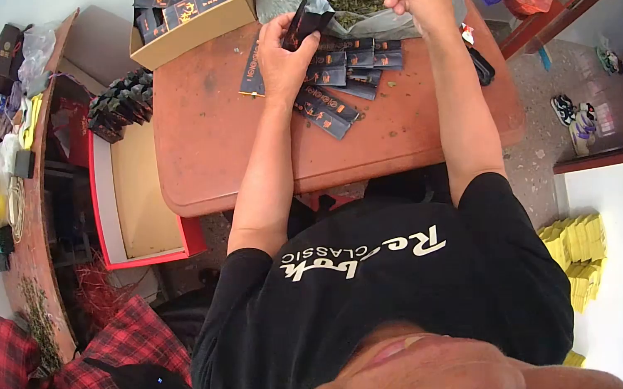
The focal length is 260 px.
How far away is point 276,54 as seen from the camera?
0.31 m

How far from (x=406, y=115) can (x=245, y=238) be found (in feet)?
1.07

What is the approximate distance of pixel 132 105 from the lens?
1.822 feet

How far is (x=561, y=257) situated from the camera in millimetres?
881

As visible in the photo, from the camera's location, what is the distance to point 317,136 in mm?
413

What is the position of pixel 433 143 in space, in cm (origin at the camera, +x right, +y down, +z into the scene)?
(21.0, -8.5, 39.8)

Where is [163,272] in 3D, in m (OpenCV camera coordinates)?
(-0.788, 0.428, 1.154)

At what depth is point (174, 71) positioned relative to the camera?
17.54 inches

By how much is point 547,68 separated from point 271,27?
2.17m

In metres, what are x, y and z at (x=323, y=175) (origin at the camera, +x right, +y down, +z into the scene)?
(0.020, -0.031, 0.422)

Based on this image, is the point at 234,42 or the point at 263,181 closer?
the point at 263,181

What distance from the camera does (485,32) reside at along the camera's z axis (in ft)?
1.26

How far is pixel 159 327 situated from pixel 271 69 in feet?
2.25

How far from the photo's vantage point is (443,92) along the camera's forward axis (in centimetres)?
28.9

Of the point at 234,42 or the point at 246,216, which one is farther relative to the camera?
the point at 234,42

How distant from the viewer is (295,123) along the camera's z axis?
1.369 ft

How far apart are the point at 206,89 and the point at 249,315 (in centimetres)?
40.0

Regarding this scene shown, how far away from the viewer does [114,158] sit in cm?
66.1

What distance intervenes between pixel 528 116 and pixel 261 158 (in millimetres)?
1693

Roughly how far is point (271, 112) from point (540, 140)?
173.0 centimetres
